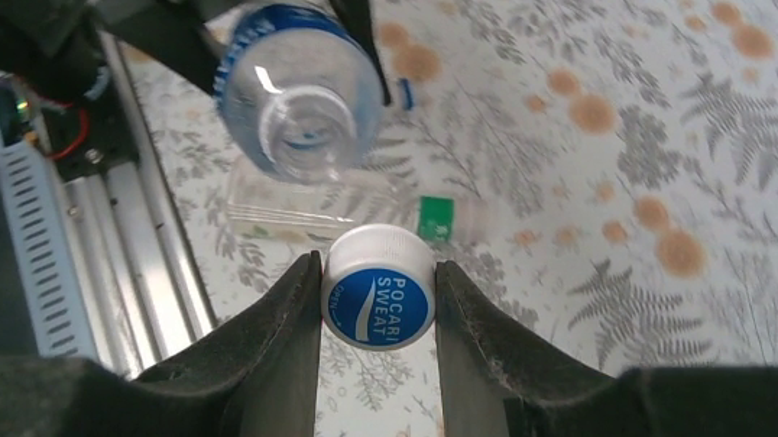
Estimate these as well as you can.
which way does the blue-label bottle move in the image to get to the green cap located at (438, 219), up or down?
down
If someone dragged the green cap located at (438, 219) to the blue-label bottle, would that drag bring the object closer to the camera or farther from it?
closer
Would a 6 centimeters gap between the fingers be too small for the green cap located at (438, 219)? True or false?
False
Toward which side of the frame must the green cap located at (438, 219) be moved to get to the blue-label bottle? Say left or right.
left
